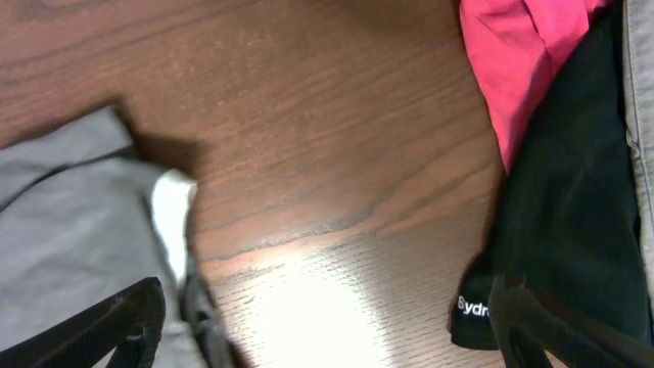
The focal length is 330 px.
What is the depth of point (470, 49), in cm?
23.1
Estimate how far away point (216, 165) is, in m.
0.252
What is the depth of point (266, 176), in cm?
25.2
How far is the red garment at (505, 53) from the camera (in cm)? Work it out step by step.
Real size ≈ 7.3 cm
Endpoints: (462, 27), (550, 80)
Size in pixels = √((550 - 462)² + (80 - 27)²) = 103 px
Depth = focal length · real size / size in pixels = 330 · 7.3 / 103 = 23.4 cm
